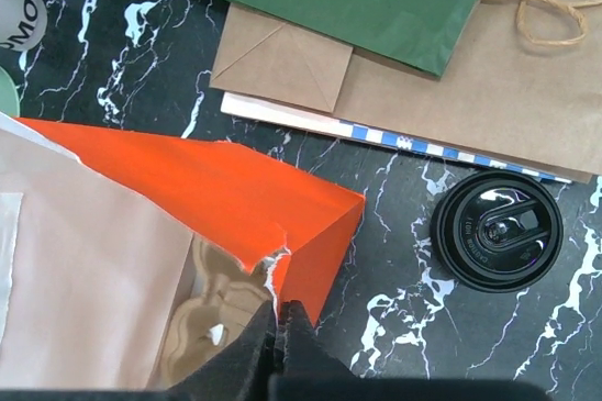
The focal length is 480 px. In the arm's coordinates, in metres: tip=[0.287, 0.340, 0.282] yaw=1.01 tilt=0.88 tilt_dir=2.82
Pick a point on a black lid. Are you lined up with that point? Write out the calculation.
Black lid: at (495, 215)
Going straight down, the gripper lands at: (377, 267)
Gap right in the image ~ 0.088 m
Gap up in the image ~ 0.039 m
Image right, in the arm's axes = (cos(yaw), sin(yaw)) = (cos(1.01), sin(1.01)) = (0.532, 0.847)
Image up, in the arm's axes = (-sin(yaw), cos(yaw)) = (-0.847, 0.532)
Move = gap right * image right + gap up * image up = 0.088 * (0.532, 0.847) + 0.039 * (-0.847, 0.532) = (0.014, 0.095) m
New position = tip + move = (0.287, 0.340) + (0.014, 0.095) = (0.301, 0.435) m
Distance to move = sqrt(0.014**2 + 0.095**2) = 0.096 m
Lined up (within 0.02 m)? 0.096 >= 0.02, so no
